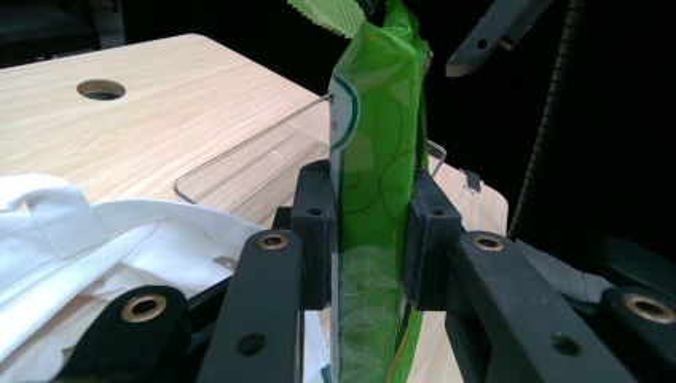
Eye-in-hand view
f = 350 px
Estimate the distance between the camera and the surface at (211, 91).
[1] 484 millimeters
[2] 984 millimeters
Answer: [1]
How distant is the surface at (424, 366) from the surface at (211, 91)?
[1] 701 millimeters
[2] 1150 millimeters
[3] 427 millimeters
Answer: [3]
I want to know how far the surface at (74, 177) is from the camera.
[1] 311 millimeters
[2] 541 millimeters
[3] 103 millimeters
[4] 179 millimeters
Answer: [1]
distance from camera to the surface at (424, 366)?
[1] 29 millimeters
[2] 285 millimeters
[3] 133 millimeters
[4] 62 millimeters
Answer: [2]
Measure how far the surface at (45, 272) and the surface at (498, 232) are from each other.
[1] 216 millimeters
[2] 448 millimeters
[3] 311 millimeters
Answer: [2]
